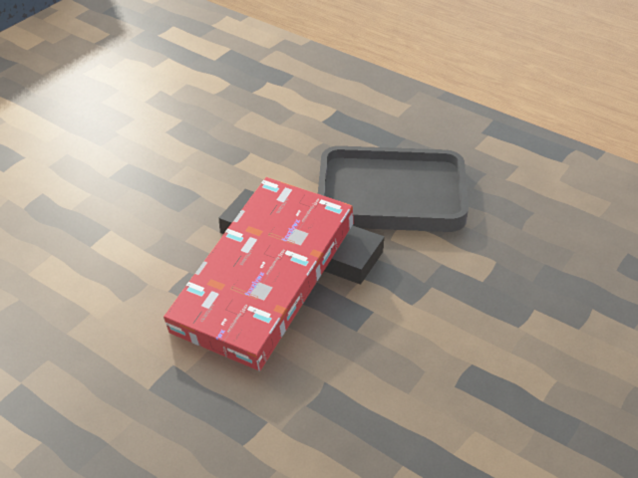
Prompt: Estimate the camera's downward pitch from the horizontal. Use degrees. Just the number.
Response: 43

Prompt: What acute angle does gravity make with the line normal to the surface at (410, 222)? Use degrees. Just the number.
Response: 89

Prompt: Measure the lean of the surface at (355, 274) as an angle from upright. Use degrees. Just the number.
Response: 0

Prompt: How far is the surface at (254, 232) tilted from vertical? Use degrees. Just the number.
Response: 81

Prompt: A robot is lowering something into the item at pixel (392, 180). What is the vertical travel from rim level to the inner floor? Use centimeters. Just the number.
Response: 0.9

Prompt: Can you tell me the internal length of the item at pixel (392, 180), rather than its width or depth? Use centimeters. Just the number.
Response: 10.5

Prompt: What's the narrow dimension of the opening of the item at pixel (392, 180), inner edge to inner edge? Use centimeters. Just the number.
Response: 7.5

